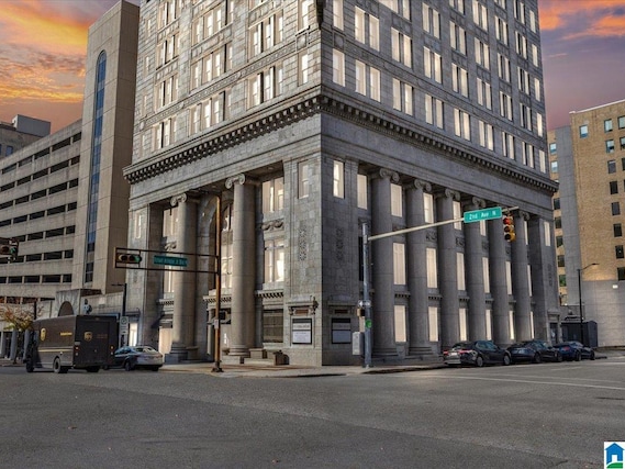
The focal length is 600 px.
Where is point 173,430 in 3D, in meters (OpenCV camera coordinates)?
(-2.87, 4.02, 12.43)

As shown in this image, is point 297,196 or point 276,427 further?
point 297,196

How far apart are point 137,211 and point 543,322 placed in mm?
40579

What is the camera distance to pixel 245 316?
42.2 m

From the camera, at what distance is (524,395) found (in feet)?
57.5

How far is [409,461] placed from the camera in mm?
9163

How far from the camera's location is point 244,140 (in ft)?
145

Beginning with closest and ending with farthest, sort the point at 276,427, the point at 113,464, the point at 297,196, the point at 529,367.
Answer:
the point at 113,464, the point at 276,427, the point at 529,367, the point at 297,196

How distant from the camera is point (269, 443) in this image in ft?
35.4

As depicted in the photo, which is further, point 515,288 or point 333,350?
point 515,288

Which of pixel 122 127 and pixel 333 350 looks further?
pixel 122 127

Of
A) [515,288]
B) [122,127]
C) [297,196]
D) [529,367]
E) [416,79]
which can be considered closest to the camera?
[529,367]

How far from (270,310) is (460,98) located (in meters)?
25.3

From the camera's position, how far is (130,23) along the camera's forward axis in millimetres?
72770

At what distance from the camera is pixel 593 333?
65.5 m

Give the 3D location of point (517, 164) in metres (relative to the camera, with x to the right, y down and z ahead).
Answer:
(20.02, -6.85, 58.28)

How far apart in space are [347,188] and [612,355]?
105 ft

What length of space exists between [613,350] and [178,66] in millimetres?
53984

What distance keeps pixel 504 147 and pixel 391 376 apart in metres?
36.0

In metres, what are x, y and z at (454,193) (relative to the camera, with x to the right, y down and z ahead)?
(11.80, -3.38, 49.90)

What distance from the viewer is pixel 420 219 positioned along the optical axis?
45832 mm

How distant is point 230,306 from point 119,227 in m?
29.0

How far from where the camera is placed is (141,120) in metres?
57.5
